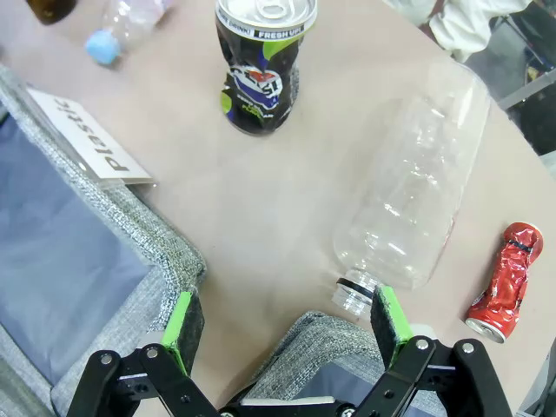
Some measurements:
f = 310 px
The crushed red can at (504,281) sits 253 mm from the camera.
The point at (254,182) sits 263 mm from the camera.
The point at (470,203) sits 295 mm from the camera.
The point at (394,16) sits 315 mm from the camera.
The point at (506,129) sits 320 mm from the camera.
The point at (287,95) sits 225 mm from the camera.
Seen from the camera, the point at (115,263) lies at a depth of 229 mm.
